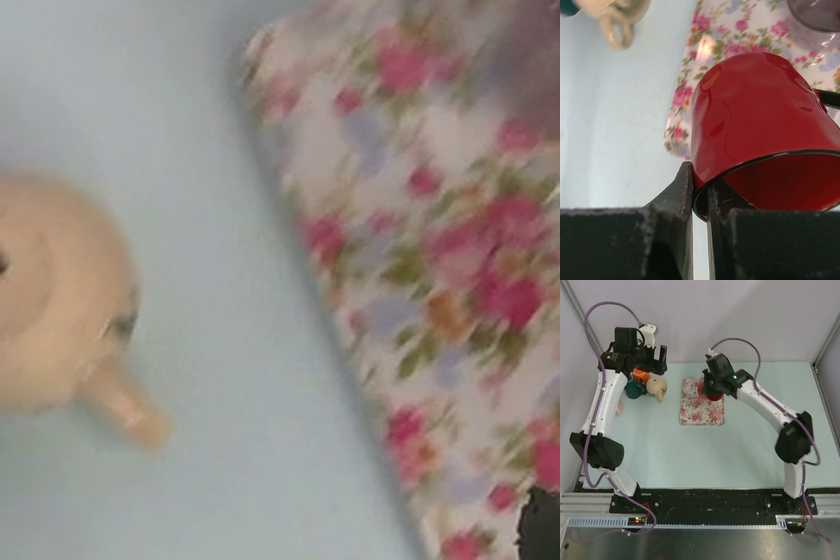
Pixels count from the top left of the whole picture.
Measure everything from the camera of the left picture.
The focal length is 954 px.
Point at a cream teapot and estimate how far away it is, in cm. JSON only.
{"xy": [20, 288], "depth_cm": 36.5}
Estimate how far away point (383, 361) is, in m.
0.450
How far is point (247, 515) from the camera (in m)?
0.448
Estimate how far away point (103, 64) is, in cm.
46.0
